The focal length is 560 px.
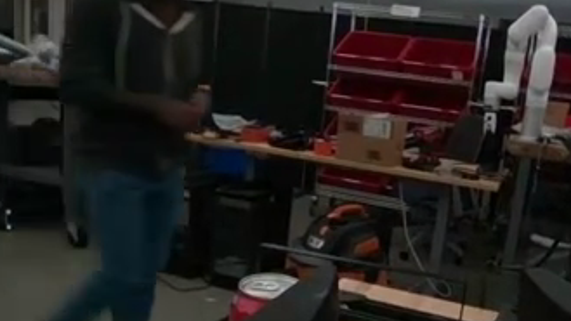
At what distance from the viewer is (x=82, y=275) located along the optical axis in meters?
3.14

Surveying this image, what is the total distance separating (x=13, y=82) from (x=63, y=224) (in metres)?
0.93

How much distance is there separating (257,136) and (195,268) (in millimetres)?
812

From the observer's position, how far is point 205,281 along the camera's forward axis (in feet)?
10.38

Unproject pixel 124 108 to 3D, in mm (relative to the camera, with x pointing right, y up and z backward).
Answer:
(-464, 150, -1774)

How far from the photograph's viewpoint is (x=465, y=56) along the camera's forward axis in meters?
3.61

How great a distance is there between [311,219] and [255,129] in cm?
62.8

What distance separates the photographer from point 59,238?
3704mm

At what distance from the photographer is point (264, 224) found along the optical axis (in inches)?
123.66

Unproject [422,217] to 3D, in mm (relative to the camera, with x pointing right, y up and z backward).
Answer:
(763, -317, -3048)

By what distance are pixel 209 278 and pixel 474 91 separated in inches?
79.53

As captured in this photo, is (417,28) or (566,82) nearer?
(566,82)

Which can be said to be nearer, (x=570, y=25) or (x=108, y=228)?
(x=108, y=228)

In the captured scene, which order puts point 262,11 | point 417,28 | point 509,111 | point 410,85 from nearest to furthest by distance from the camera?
point 509,111 < point 410,85 < point 417,28 < point 262,11

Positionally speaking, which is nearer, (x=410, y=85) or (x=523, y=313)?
(x=523, y=313)

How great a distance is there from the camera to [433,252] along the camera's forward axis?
109.86 inches

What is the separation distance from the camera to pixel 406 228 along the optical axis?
305.3 centimetres

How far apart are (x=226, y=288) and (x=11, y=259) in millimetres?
1194

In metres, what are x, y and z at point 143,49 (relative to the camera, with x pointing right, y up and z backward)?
(-0.404, 0.321, -1.759)

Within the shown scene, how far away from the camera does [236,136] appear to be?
3.31m

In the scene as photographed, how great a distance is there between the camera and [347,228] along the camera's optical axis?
238.7 cm

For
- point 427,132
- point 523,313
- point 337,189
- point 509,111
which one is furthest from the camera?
point 337,189

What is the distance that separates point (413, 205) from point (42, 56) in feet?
8.18
